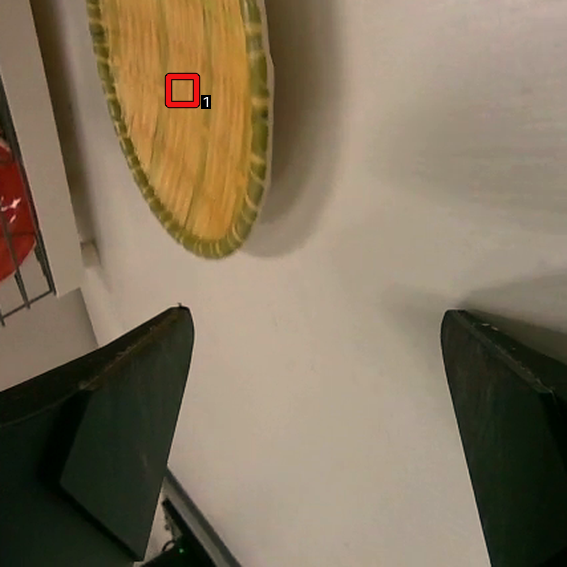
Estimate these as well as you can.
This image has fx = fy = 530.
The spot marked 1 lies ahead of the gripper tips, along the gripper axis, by 12.7 cm.
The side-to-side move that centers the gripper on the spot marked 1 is 6.1 cm left.
